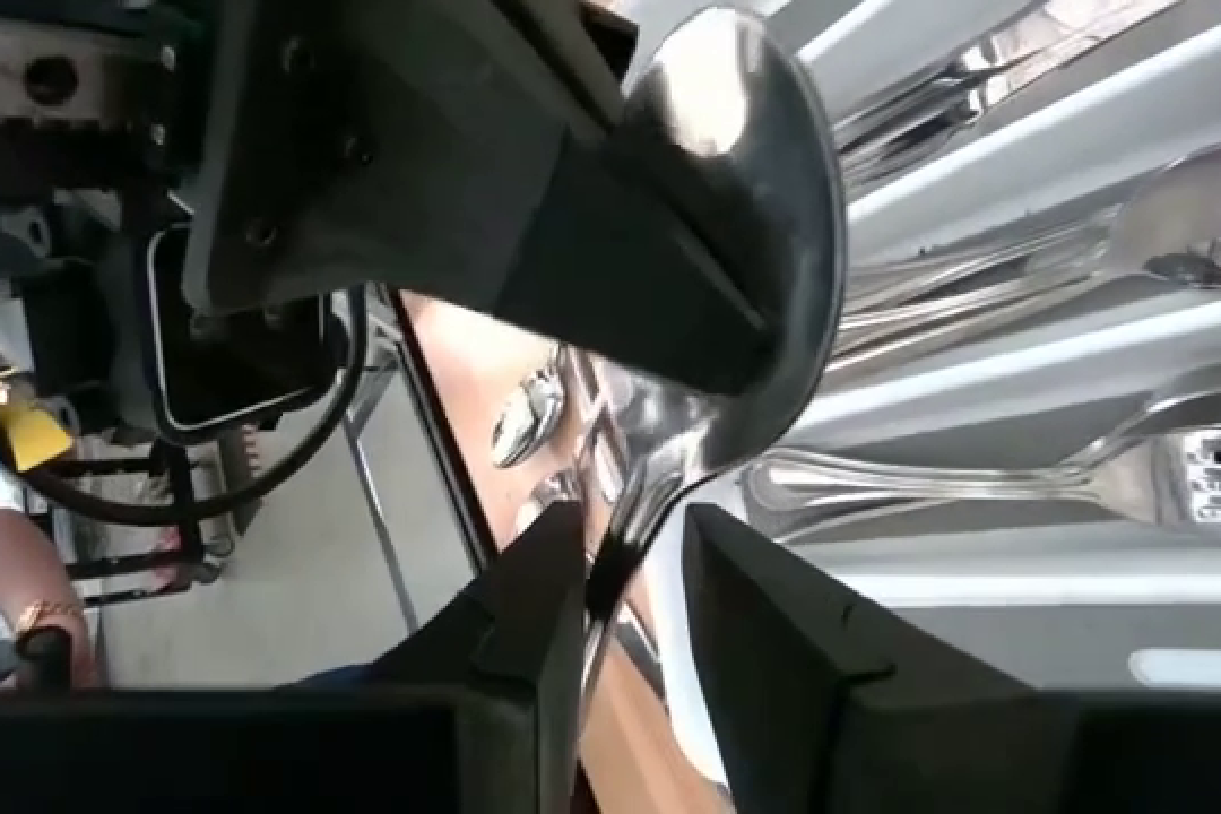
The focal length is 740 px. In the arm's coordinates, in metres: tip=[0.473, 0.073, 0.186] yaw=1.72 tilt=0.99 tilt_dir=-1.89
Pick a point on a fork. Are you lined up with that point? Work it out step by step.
Fork: pixel (1197, 478)
Going straight down, the gripper lands at: (640, 534)
Gap right in the image: about 0.027 m
Gap up in the image: about 0.004 m
Image right, in the arm's axes = (cos(yaw), sin(yaw)) = (cos(1.72), sin(1.72)) = (-0.149, 0.989)
Image up, in the arm's axes = (-sin(yaw), cos(yaw)) = (-0.989, -0.149)
Move = gap right * image right + gap up * image up = 0.027 * (-0.149, 0.989) + 0.004 * (-0.989, -0.149) = (-0.008, 0.026) m
Target = tip + move = (0.473, 0.073) + (-0.008, 0.026) = (0.465, 0.099) m
Distance to move = sqrt((-0.008)^2 + 0.026^2) = 0.027 m
Lined up (within 0.02 m)? 0.027 >= 0.02, so no
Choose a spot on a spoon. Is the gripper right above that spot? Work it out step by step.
Spoon: pixel (530, 417)
Going straight down, the gripper lands at: (640, 534)
Gap right in the image: about -0.252 m
Gap up in the image: about 0.022 m
Image right, in the arm's axes = (cos(yaw), sin(yaw)) = (cos(1.72), sin(1.72)) = (-0.149, 0.989)
Image up, in the arm's axes = (-sin(yaw), cos(yaw)) = (-0.989, -0.149)
Move = gap right * image right + gap up * image up = -0.252 * (-0.149, 0.989) + 0.022 * (-0.989, -0.149) = (0.016, -0.253) m
Target = tip + move = (0.473, 0.073) + (0.016, -0.253) = (0.489, -0.180) m
Distance to move = sqrt(0.016^2 + (-0.253)^2) = 0.254 m
Lined up (within 0.02 m)? 0.254 >= 0.02, so no
